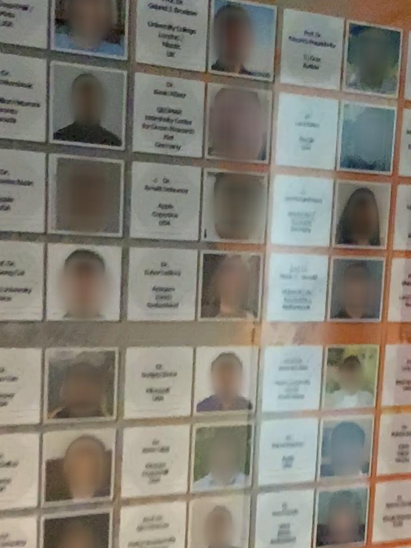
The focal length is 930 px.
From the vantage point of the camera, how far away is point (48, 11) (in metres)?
0.84

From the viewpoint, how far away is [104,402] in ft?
2.90

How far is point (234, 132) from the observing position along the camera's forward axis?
922mm

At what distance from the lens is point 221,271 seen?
3.04 ft

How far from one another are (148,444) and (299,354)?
0.19m

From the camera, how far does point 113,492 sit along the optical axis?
0.89 metres

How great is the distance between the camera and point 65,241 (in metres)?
0.86

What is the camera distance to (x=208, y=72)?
2.97 feet

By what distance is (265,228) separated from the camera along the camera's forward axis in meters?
0.94

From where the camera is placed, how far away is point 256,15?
924mm

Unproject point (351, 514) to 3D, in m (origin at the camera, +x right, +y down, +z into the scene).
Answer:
(0.16, 0.27, 1.01)

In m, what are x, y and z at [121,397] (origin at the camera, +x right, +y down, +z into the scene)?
(-0.08, 0.12, 0.89)

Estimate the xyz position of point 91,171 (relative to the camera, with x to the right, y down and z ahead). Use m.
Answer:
(-0.10, -0.09, 0.87)
